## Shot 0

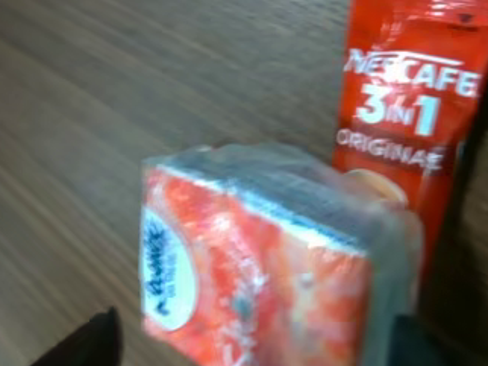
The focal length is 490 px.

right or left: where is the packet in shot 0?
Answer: right
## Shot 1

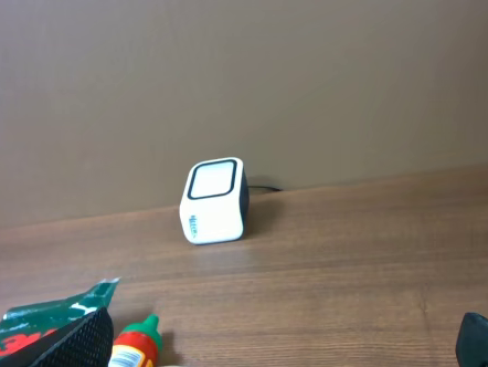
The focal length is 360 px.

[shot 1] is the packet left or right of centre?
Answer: left
